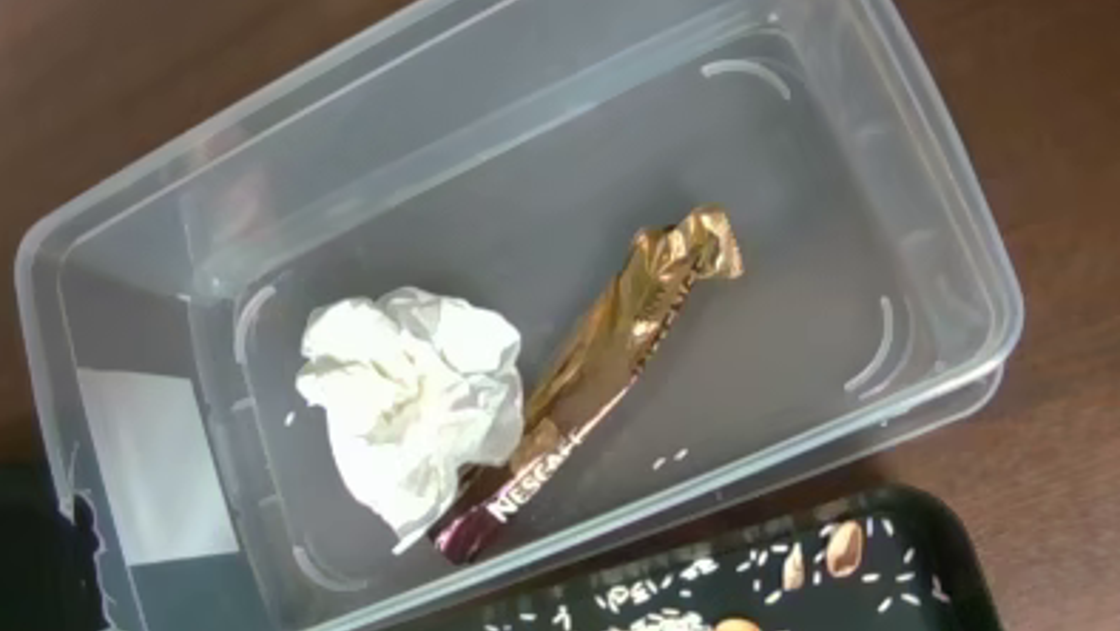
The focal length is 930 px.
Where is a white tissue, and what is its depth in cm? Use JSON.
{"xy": [410, 376], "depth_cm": 35.4}
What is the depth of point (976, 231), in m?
0.25
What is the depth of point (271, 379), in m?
0.43
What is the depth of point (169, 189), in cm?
34.6
